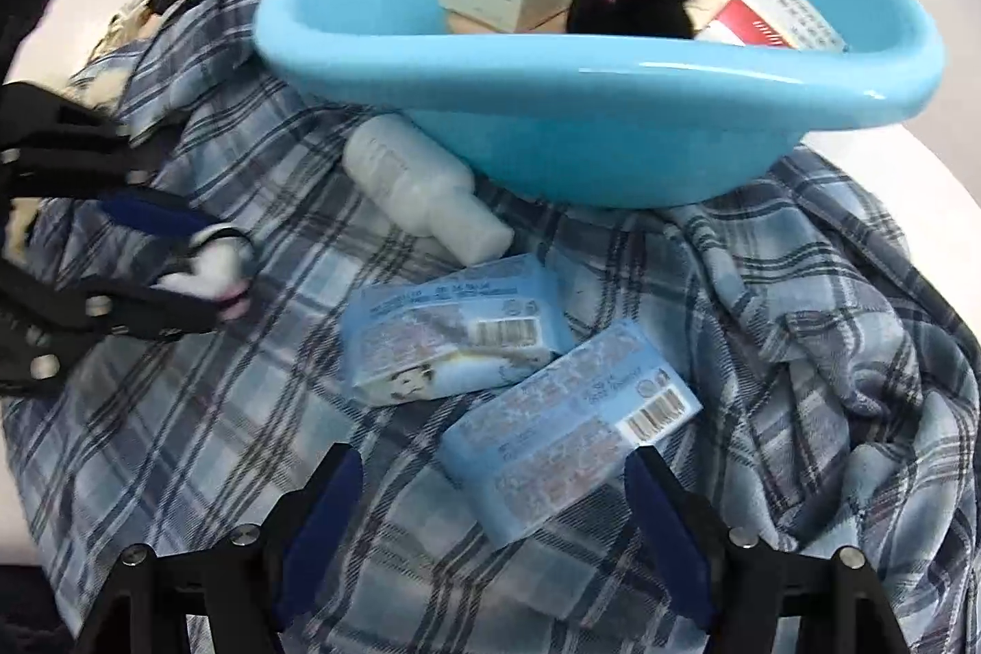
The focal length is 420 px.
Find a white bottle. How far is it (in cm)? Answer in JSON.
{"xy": [423, 189], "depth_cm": 15.6}
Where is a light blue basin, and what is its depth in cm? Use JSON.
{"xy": [594, 93], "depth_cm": 6.3}
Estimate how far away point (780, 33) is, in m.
0.11
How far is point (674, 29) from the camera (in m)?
0.12
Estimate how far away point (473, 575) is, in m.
0.11
